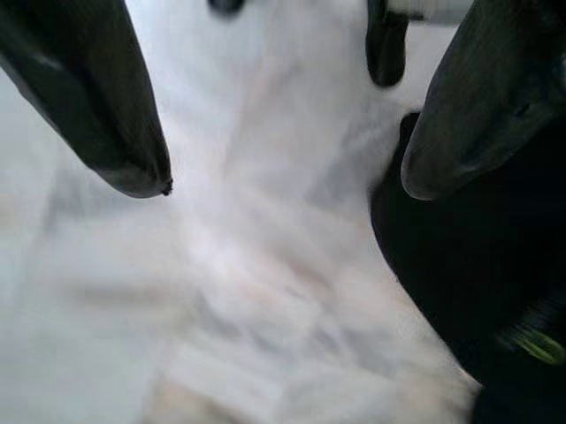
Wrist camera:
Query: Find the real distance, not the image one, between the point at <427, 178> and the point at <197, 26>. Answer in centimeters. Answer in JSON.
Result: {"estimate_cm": 60.1}
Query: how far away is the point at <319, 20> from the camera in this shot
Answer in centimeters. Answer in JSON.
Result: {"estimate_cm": 57.9}
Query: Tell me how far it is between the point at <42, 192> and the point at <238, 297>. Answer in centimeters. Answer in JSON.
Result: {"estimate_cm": 41.7}
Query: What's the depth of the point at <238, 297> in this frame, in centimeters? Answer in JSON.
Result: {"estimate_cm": 74.0}
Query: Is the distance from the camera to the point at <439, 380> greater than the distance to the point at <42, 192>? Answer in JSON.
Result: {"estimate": true}
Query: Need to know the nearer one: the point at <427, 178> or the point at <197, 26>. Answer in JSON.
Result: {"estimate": "point at <427, 178>"}
